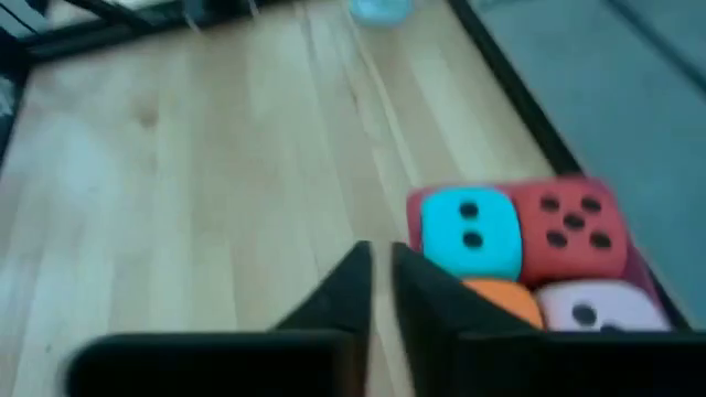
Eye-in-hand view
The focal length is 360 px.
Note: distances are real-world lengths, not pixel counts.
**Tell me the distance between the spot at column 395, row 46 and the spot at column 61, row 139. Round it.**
52 centimetres.

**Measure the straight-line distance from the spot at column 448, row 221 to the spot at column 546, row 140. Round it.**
19 centimetres.

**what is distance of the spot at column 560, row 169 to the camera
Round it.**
39 centimetres.

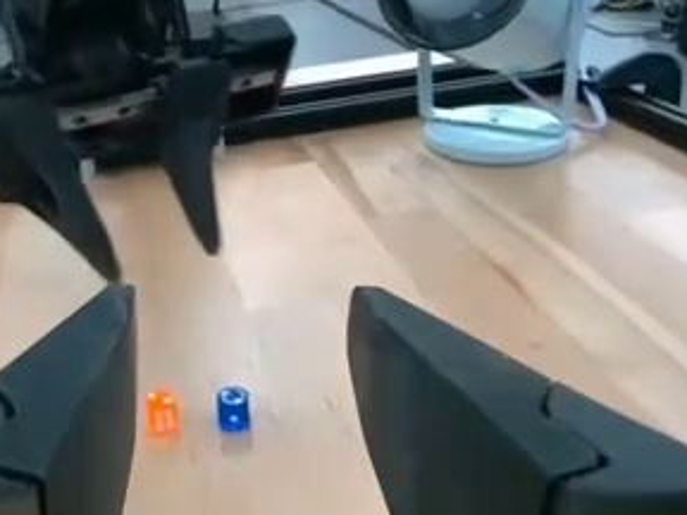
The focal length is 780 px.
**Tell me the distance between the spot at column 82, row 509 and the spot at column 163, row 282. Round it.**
39 centimetres.

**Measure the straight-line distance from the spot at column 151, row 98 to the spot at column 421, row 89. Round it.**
35 centimetres.

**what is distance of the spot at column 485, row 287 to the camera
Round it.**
44 centimetres.

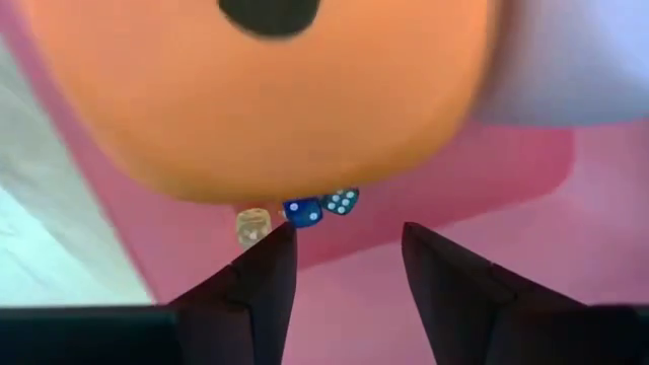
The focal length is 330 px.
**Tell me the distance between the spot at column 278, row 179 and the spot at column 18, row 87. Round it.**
12 centimetres.

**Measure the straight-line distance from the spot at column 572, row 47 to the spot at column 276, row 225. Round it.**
12 centimetres.

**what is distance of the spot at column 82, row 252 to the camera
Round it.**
14 centimetres.

